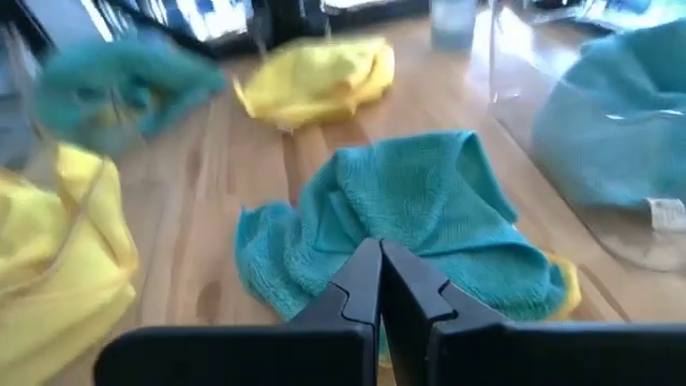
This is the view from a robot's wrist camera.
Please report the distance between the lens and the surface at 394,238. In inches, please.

roughly 8.2 in

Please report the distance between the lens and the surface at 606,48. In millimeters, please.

roughly 264 mm

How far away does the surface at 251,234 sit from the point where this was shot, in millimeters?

roughly 264 mm

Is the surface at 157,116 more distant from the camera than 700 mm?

no

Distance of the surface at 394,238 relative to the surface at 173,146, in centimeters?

roughly 31.6 cm

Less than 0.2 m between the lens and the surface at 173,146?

no

